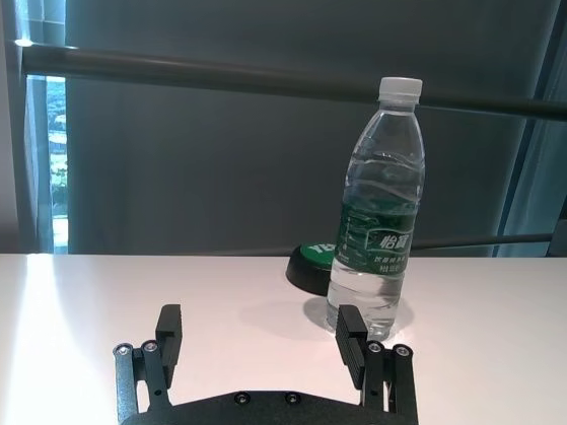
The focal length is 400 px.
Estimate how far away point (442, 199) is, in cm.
125.0
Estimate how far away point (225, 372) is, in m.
0.298
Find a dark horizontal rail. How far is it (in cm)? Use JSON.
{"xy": [41, 59], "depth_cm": 57.2}
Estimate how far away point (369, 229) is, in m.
0.314
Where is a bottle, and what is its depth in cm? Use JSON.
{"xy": [385, 175], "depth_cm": 30.2}
